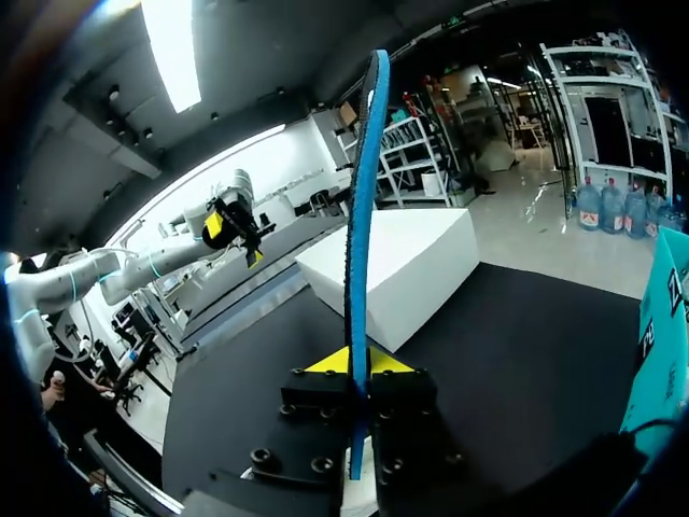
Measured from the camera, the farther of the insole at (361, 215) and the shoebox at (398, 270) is the shoebox.
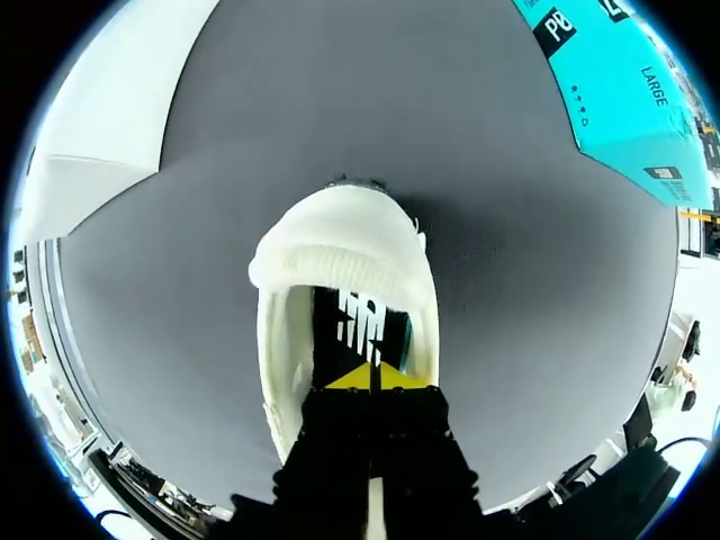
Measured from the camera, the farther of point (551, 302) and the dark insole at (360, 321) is point (551, 302).
